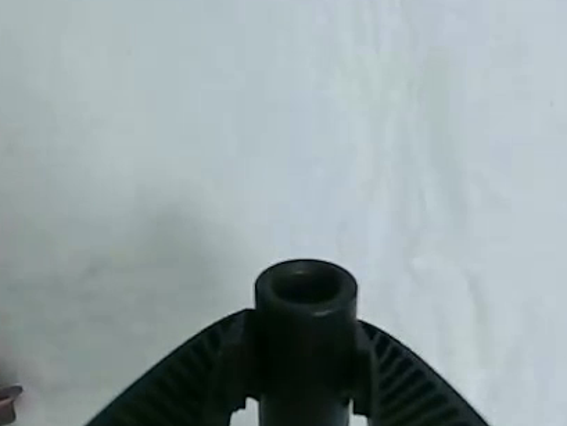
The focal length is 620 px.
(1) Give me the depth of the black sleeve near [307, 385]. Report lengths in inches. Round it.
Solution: The distance from the camera to the black sleeve near [307, 385] is 5 in.
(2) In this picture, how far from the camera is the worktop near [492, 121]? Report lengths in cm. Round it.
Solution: Seen from the camera, the worktop near [492, 121] lies at a depth of 18 cm.
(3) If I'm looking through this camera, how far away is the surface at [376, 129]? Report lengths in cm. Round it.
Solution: Relative to the camera, the surface at [376, 129] sits at a depth of 18 cm.
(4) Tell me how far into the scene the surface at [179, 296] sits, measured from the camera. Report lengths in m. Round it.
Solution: In this image, the depth of the surface at [179, 296] is roughly 0.18 m.
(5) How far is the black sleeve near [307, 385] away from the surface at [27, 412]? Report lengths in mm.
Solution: Going straight from the black sleeve near [307, 385] to the surface at [27, 412] covers 99 mm.
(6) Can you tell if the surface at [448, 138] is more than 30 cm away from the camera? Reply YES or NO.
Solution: NO.
